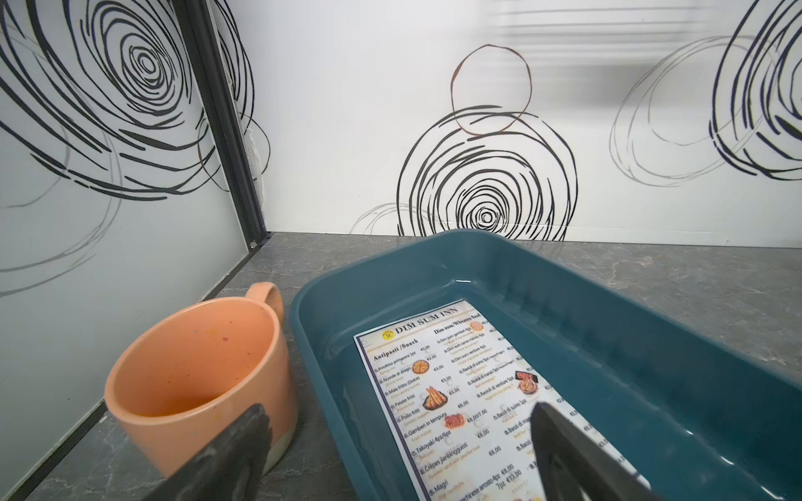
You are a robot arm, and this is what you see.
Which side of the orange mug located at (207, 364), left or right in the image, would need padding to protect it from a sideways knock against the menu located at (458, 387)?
Right.
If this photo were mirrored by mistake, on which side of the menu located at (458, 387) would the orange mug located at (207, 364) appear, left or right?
Right.
